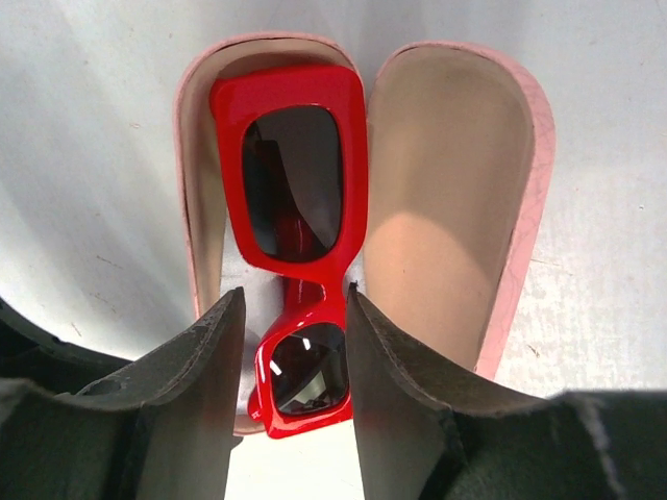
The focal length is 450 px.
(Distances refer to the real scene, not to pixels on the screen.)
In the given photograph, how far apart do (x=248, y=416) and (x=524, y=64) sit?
0.516ft

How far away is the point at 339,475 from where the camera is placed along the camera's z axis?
254 mm

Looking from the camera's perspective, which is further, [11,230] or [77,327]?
[77,327]

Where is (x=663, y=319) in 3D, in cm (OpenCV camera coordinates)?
(11.3, 2.4, 16.3)

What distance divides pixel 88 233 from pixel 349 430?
168mm

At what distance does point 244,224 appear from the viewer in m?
0.13

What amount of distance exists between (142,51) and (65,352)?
0.13 m

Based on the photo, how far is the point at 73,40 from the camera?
17.0 centimetres

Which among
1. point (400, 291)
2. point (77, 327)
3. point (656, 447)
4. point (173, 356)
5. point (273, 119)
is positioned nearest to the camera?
point (656, 447)

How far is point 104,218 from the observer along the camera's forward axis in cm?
21.1

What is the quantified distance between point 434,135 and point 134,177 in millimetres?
130

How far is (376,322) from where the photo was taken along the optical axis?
0.12 m

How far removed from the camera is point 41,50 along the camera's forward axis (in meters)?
0.18

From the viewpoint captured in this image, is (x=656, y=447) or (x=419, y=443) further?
(x=419, y=443)

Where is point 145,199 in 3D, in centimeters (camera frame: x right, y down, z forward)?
(-8.6, -2.3, 19.8)

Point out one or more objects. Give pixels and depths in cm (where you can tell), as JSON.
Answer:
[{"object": "red-framed sunglasses", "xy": [301, 198], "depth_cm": 13.6}, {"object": "open pink case", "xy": [463, 198]}]

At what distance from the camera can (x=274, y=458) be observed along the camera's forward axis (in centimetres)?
26.4

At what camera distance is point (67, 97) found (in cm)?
18.4
